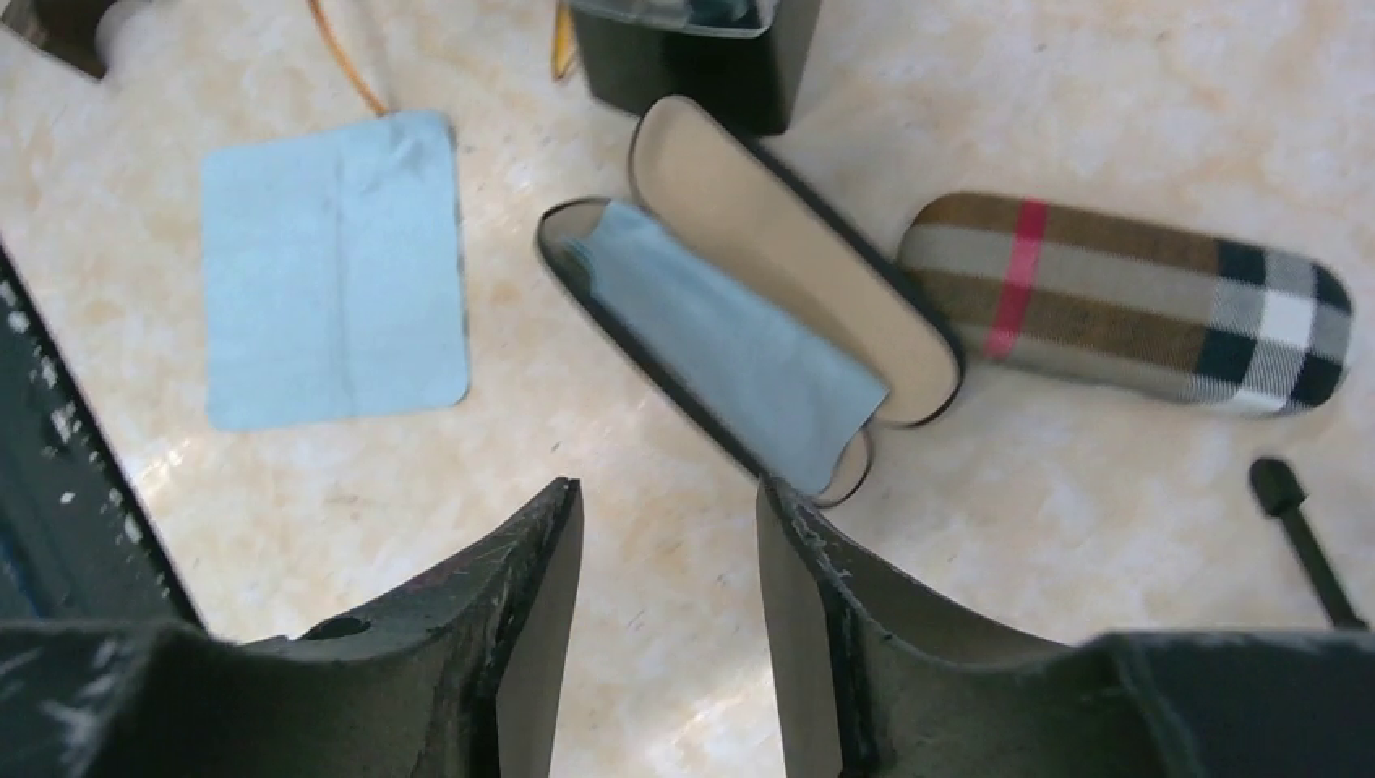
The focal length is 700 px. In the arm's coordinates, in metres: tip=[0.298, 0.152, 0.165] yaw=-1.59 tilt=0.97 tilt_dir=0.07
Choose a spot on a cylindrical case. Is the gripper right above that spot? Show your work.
Cylindrical case: at (1135, 307)
Spot straight below the gripper: (720, 475)
Gap right in the image ~ 0.150 m
Gap up in the image ~ 0.060 m
Image right, in the arm's axes = (cos(yaw), sin(yaw)) = (cos(-1.59), sin(-1.59)) = (-0.019, -1.000)
Image up, in the arm's axes = (-sin(yaw), cos(yaw)) = (1.000, -0.019)
Move = gap right * image right + gap up * image up = 0.150 * (-0.019, -1.000) + 0.060 * (1.000, -0.019) = (0.057, -0.151) m
Goal = tip + move = (0.298, 0.152) + (0.057, -0.151) = (0.355, 0.001) m
Length of the move = sqrt(0.057**2 + (-0.151)**2) = 0.161 m
Lined up (within 0.02 m)? 0.161 >= 0.02, so no
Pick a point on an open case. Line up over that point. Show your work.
Open case: at (779, 245)
Spot straight below the gripper: (720, 475)
Gap right in the image ~ 0.025 m
Gap up in the image ~ 0.091 m
Image right, in the arm's axes = (cos(yaw), sin(yaw)) = (cos(-1.59), sin(-1.59)) = (-0.019, -1.000)
Image up, in the arm's axes = (-sin(yaw), cos(yaw)) = (1.000, -0.019)
Move = gap right * image right + gap up * image up = 0.025 * (-0.019, -1.000) + 0.091 * (1.000, -0.019) = (0.091, -0.027) m
Goal = tip + move = (0.298, 0.152) + (0.091, -0.027) = (0.389, 0.125) m
Length of the move = sqrt(0.091**2 + (-0.027)**2) = 0.095 m
Already lined up (within 0.02 m)? 0.095 >= 0.02, so no
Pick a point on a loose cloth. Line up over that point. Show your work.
Loose cloth: at (333, 268)
Spot straight below the gripper: (720, 475)
Gap right in the image ~ -0.184 m
Gap up in the image ~ 0.095 m
Image right, in the arm's axes = (cos(yaw), sin(yaw)) = (cos(-1.59), sin(-1.59)) = (-0.019, -1.000)
Image up, in the arm's axes = (-sin(yaw), cos(yaw)) = (1.000, -0.019)
Move = gap right * image right + gap up * image up = -0.184 * (-0.019, -1.000) + 0.095 * (1.000, -0.019) = (0.098, 0.182) m
Goal = tip + move = (0.298, 0.152) + (0.098, 0.182) = (0.396, 0.334) m
Length of the move = sqrt(0.098**2 + 0.182**2) = 0.207 m
Already lined up (within 0.02 m)? 0.207 >= 0.02, so no
